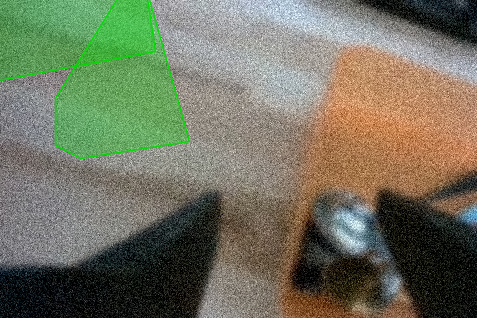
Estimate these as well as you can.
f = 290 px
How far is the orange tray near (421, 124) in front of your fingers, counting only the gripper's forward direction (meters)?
0.167
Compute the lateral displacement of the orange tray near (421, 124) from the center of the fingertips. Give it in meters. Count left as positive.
-0.123
